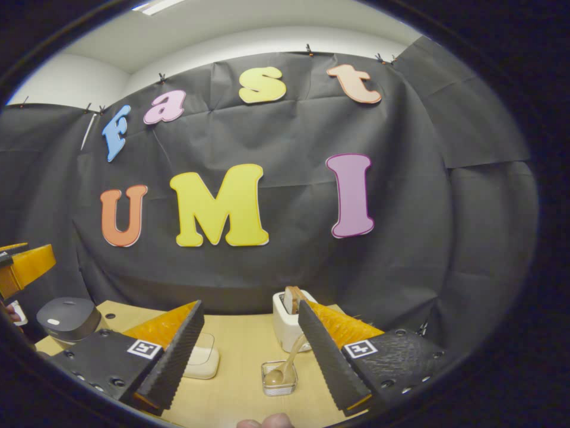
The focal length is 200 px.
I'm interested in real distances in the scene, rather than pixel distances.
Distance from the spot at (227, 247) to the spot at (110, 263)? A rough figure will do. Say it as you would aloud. Twenty-six inches.
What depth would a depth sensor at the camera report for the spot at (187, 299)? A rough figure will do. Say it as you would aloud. Twenty-six inches.
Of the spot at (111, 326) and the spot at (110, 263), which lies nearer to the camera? The spot at (111, 326).
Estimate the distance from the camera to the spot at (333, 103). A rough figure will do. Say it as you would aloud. Twenty-seven inches.
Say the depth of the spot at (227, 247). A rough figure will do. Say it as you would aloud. Twenty-six inches.
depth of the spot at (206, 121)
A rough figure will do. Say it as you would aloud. Twenty-seven inches.
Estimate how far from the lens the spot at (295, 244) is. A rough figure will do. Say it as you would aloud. Twenty-six inches.
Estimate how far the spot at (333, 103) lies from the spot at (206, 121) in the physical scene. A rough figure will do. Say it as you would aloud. Twenty-one inches.
